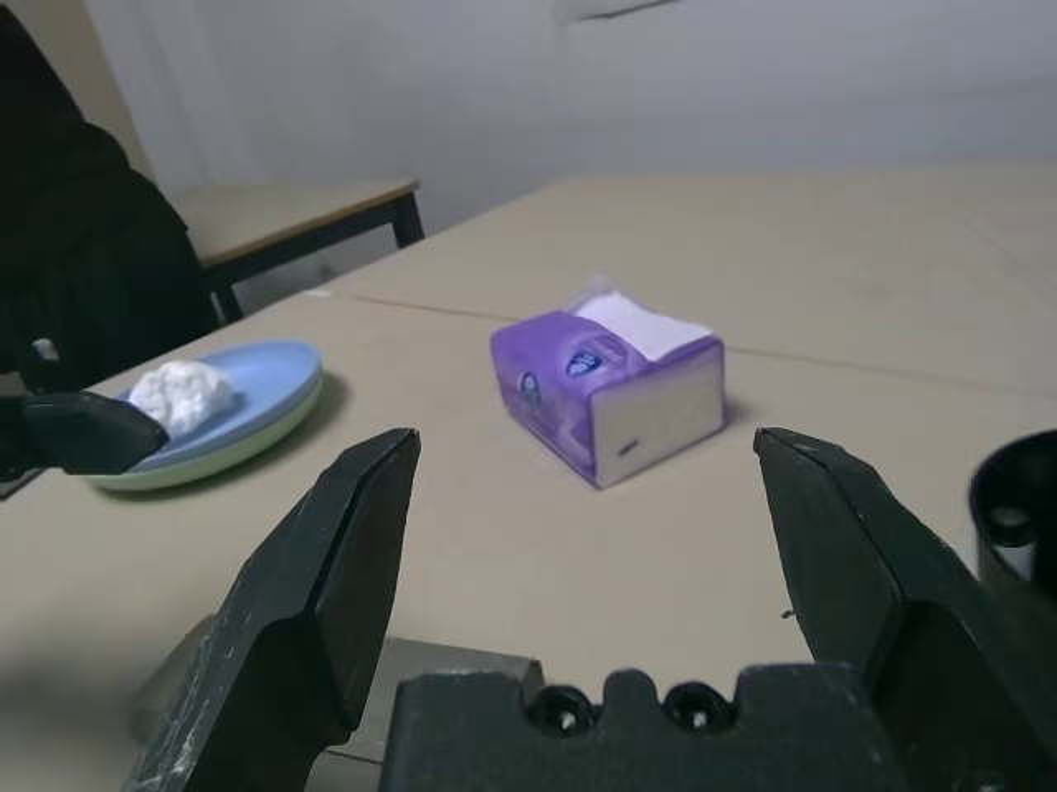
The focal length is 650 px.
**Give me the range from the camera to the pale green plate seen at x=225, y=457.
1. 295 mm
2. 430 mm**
2. 430 mm

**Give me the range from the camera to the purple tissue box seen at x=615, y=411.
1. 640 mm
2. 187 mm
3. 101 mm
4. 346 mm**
4. 346 mm

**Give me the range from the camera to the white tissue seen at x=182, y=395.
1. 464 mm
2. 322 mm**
1. 464 mm

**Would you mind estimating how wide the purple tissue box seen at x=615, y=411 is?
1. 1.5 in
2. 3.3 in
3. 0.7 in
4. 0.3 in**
2. 3.3 in

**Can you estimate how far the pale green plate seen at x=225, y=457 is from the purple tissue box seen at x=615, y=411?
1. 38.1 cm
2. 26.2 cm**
2. 26.2 cm

